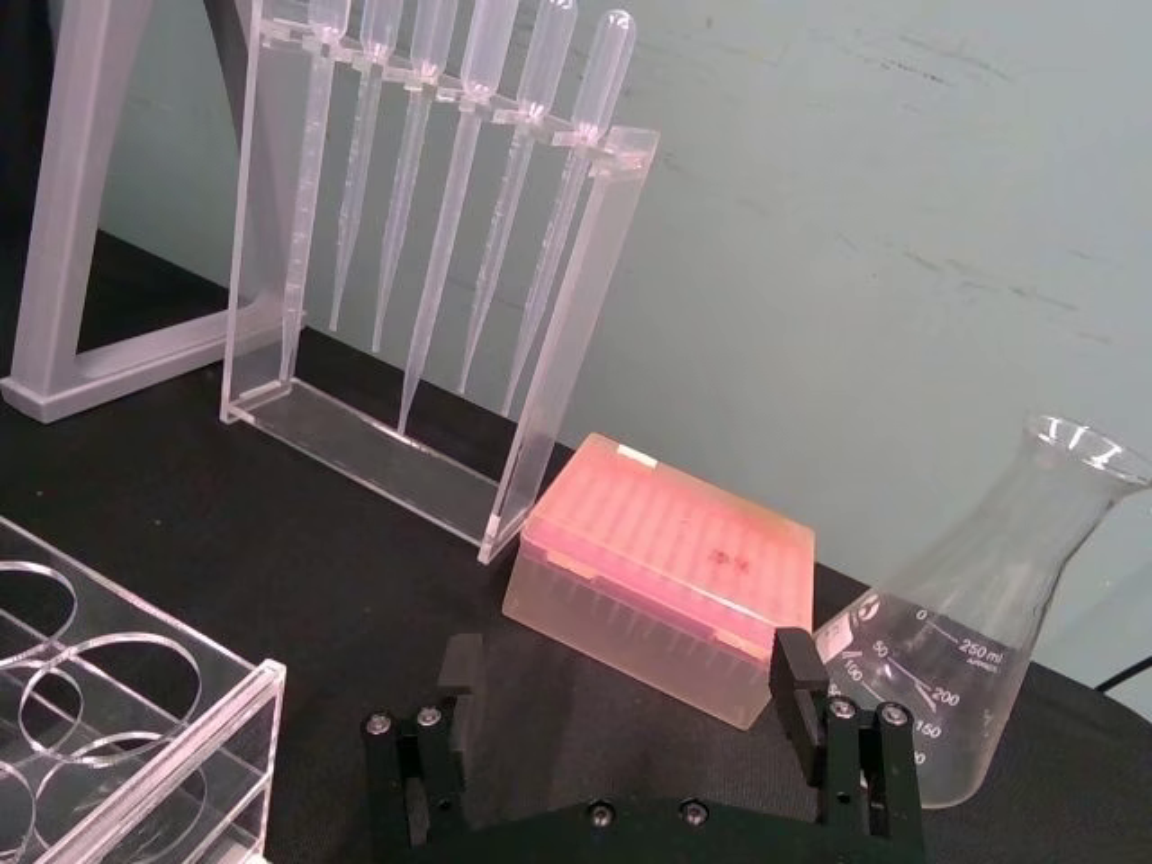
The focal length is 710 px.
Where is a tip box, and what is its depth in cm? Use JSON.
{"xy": [657, 576], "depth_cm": 27.8}
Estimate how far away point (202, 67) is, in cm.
73.6
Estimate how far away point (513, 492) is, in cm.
32.1
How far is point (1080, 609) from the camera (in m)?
0.685
